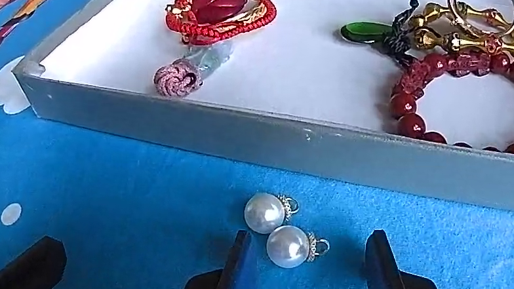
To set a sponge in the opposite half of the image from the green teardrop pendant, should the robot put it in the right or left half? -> Left
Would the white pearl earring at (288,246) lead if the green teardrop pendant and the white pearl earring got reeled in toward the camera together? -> Yes
